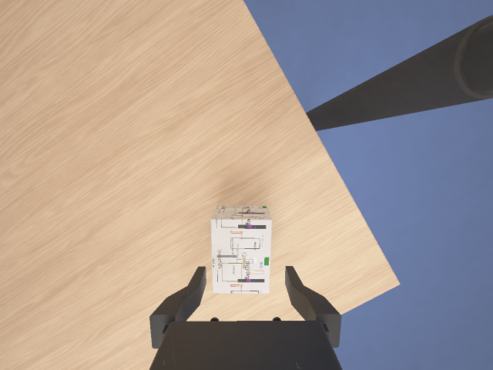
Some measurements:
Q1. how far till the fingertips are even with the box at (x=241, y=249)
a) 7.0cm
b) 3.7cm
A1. a

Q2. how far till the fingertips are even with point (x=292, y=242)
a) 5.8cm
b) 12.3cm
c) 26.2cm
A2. b

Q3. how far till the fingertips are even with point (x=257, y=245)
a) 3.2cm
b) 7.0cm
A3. b

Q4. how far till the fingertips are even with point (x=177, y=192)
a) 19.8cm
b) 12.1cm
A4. b

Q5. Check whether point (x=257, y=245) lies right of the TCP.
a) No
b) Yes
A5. b

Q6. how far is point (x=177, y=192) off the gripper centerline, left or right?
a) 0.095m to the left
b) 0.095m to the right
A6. a

